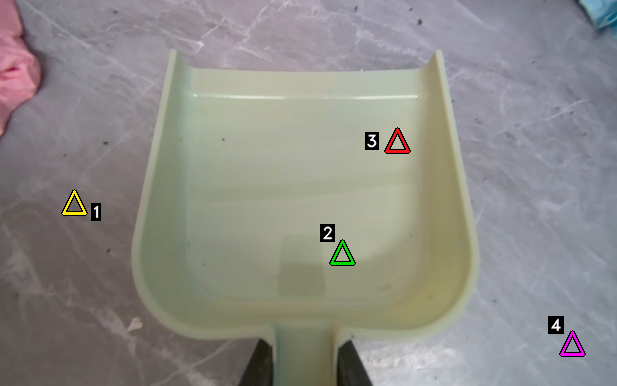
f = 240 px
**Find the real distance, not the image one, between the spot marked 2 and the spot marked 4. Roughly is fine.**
138 millimetres

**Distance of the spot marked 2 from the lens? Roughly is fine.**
107 millimetres

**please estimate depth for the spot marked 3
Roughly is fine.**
120 millimetres

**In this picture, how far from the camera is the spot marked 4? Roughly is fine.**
131 millimetres

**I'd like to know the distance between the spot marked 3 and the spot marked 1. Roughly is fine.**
175 millimetres

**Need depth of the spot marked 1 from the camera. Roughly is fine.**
133 millimetres

